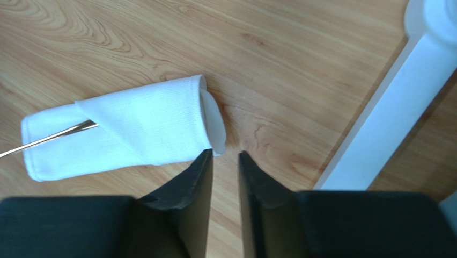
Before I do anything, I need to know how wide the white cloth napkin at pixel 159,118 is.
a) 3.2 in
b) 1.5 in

a

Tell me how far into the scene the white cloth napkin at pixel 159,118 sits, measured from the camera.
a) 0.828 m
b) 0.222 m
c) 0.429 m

b

